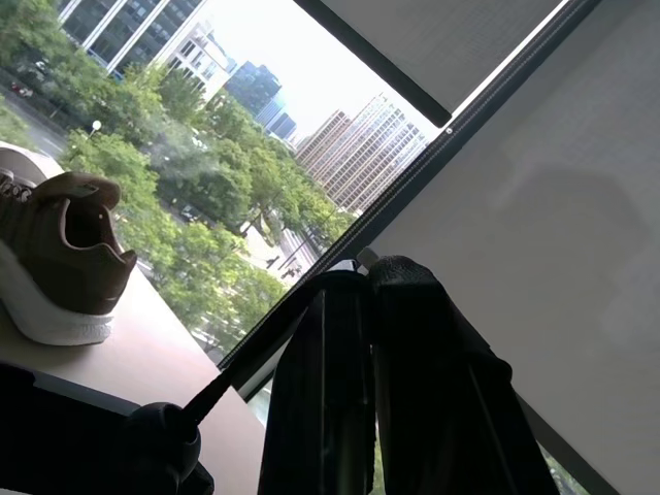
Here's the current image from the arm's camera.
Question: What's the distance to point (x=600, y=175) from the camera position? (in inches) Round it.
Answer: Around 24 in.

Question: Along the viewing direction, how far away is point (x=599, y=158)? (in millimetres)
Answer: The depth is 620 mm.

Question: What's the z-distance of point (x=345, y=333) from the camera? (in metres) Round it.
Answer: 0.07 m, roughly.

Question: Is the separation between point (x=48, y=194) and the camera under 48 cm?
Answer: yes

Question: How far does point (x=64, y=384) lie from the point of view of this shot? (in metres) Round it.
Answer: Maybe 0.11 m.

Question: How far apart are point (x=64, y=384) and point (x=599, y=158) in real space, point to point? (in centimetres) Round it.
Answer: roughly 73 cm

